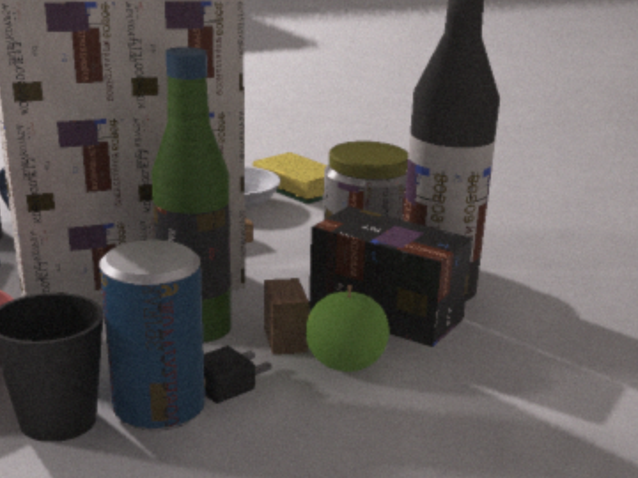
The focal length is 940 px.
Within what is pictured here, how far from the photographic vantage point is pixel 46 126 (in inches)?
30.26

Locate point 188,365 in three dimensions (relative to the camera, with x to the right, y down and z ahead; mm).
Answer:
(-90, 88, 657)

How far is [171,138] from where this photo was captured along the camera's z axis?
0.737 metres

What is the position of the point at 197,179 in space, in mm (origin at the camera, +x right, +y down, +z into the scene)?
(-92, -44, 737)

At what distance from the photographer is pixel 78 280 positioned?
2.706ft

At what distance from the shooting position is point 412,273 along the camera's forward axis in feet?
2.565

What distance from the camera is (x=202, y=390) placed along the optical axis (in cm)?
68.4

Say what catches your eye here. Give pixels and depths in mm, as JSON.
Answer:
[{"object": "plug", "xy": [229, 374], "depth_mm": 699}, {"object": "box", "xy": [103, 85], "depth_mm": 774}, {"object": "cup", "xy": [50, 369], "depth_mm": 623}, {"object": "sponge", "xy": [296, 176], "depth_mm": 1105}]

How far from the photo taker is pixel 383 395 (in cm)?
72.1

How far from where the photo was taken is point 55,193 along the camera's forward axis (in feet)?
2.593

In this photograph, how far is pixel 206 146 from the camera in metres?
0.740
